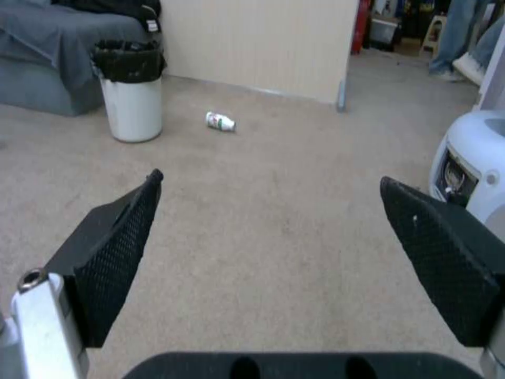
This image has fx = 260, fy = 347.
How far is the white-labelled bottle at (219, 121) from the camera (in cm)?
120.8
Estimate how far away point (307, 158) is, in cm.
104.2
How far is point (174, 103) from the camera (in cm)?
138.1
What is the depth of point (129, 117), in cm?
96.3
